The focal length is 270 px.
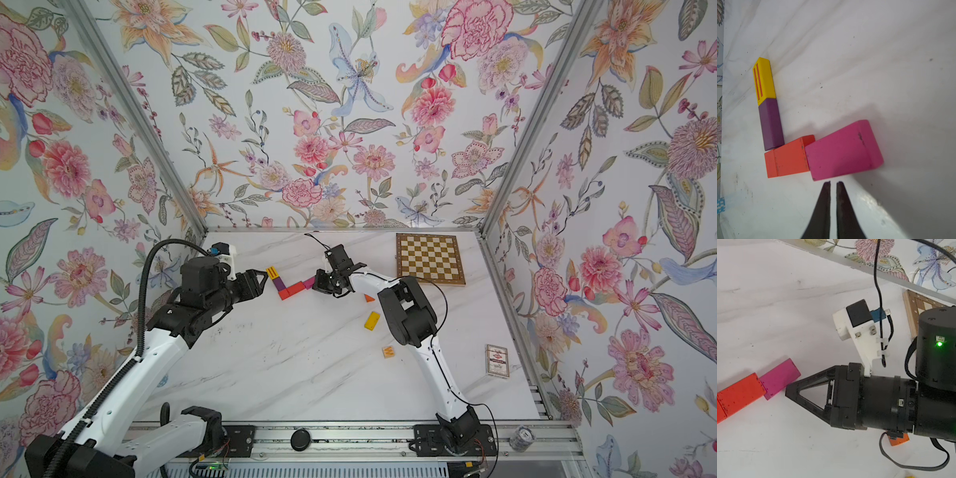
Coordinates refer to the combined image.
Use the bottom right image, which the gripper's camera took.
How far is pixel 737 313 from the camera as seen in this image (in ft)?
1.245

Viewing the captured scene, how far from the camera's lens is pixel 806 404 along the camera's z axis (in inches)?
12.99

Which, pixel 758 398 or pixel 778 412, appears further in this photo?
pixel 778 412

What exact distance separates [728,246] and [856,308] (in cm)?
24.3

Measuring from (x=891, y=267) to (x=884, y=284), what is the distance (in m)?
0.087

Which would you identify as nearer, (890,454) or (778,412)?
(778,412)

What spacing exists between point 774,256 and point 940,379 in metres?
0.340

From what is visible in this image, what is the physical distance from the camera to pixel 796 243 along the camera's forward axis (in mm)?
540

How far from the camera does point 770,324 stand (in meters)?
0.407

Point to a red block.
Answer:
[741, 394]

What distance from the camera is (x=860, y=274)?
0.592 metres

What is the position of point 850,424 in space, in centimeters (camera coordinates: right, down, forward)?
(1.2, 6.3, 28.7)

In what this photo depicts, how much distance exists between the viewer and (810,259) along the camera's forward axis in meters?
0.518

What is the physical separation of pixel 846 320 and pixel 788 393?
0.112 m

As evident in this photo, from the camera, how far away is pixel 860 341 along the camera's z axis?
13.10 inches

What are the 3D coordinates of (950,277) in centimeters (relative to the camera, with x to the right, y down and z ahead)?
(28.8, -19.8, 77.1)

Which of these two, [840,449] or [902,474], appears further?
[902,474]

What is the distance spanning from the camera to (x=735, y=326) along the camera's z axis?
370 mm
